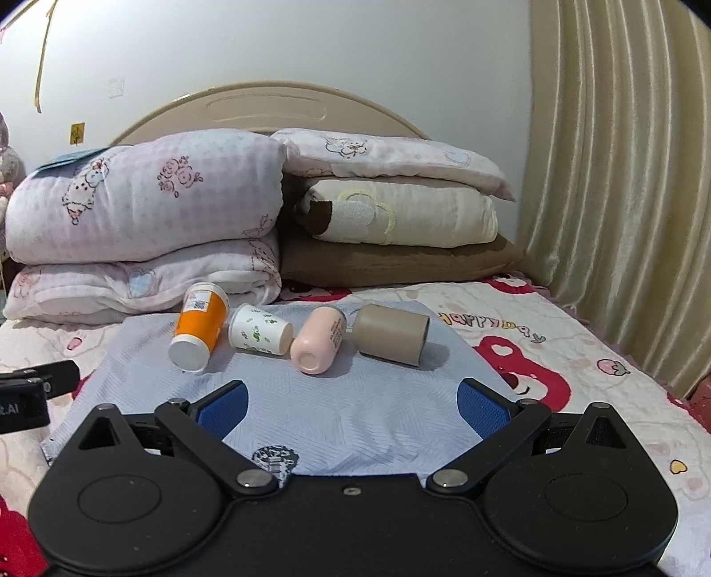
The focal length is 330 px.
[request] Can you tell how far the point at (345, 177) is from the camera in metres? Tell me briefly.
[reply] Roughly 0.703 meters.
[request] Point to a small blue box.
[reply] I'd need a view that shows the small blue box, and this one doesn't.
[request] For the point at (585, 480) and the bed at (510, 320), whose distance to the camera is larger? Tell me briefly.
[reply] The bed at (510, 320).
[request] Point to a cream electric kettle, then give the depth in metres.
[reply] There isn't a cream electric kettle in this view.
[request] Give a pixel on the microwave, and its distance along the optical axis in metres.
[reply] I can't see the microwave here.
